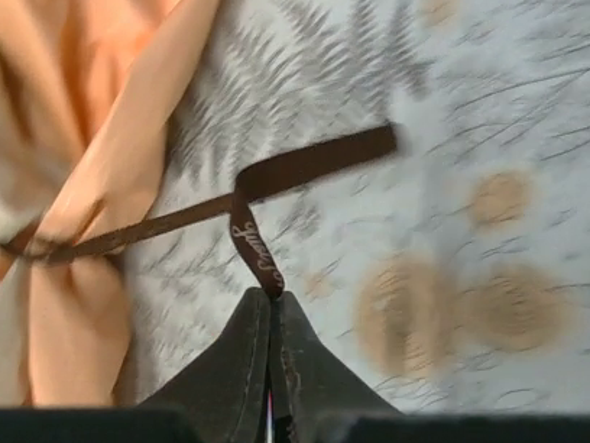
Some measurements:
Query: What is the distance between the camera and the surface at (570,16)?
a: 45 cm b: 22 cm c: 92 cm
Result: b
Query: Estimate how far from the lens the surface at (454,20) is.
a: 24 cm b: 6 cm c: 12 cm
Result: a
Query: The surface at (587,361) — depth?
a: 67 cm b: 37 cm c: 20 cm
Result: c
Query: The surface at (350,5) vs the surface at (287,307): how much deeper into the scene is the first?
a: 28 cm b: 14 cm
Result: b
